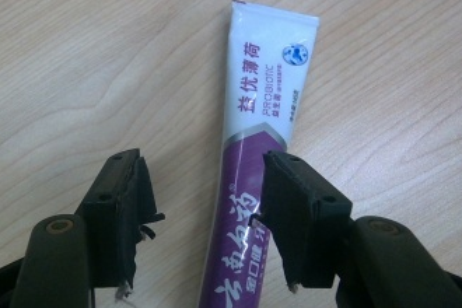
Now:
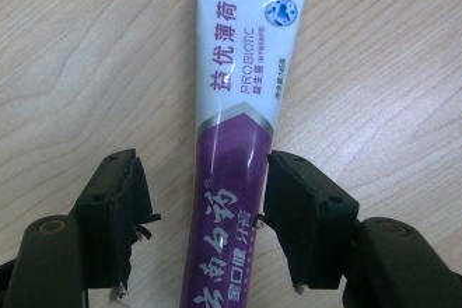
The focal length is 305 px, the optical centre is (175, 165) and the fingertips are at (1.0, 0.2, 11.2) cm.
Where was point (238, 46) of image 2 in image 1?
[261, 78]
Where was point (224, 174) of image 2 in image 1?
[246, 180]
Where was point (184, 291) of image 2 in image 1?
[205, 283]
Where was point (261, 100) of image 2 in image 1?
[278, 121]
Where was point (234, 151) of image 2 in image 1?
[255, 162]
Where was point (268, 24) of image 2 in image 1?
[284, 63]
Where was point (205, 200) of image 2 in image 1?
[229, 202]
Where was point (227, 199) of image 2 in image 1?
[248, 201]
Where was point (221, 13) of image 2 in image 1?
[248, 51]
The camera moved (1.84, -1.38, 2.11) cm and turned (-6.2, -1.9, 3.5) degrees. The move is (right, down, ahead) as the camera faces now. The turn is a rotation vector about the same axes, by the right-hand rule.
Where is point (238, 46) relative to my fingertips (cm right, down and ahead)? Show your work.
Same point in image 1: (261, 78)
Lens distortion: small
Corrected for the turn = (261, 78) rotated by (6.2, 1.9, -3.5) degrees = (269, 34)
Disparity in x = 269 - 238 = 31 px
Pixels from centre = 269 - 175 = 94 px
Depth = (focal length * move right - pixels from centre * move ahead) / disparity = (305 * 1.84 - 94 * 2.11) / 31 = (561.2 - 198.34) / 31 = 362.86 / 31 = 11.7 cm
Right of the camera = (x - centre x) * depth / focal length = (238 - 175) * 11.7 / 305 = 2.4 cm
Down from the camera = (y - centre y) * depth / focal length = (46 - 165) * 11.7 / 305 = -4.6 cm
Offset = (right, down, depth) - fingertips = (2.4, -4.6, 11.7) - (1.0, 0.2, 11.2) = (1.4, -4.8, 0.5) cm
Would closing now pinch that exact spot? no
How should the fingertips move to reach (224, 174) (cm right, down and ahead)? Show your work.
Same point in image 1: (246, 180)
Lens distortion: small
Corrected for the turn = (246, 180) rotated by (6.2, 1.9, -3.5) degrees = (257, 142)
Disparity in x = 257 - 224 = 33 px
Pixels from centre = 257 - 175 = 82 px
Depth = (focal length * move right - pixels from centre * move ahead) / disparity = (305 * 1.84 - 82 * 2.11) / 33 = (561.2 - 173.02) / 33 = 388.18 / 33 = 11.8 cm
Right of the camera = (x - centre x) * depth / focal length = (224 - 175) * 11.8 / 305 = 1.9 cm
Down from the camera = (y - centre y) * depth / focal length = (174 - 165) * 11.8 / 305 = 0.3 cm
Offset = (right, down, depth) - fingertips = (1.9, 0.3, 11.8) - (1.0, 0.2, 11.2) = (0.9, 0.1, 0.6) cm
Would closing now pinch that exact spot? maybe
